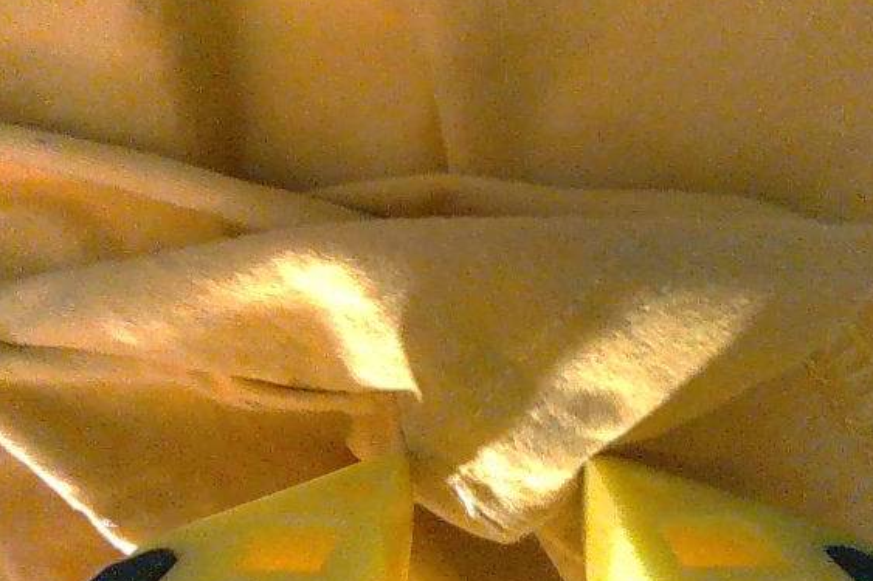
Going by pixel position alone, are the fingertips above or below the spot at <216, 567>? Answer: above
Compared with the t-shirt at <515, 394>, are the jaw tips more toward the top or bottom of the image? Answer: bottom
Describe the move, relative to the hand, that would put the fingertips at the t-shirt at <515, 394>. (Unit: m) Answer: right by 0.003, then up by 0.010, then forward by 0.010
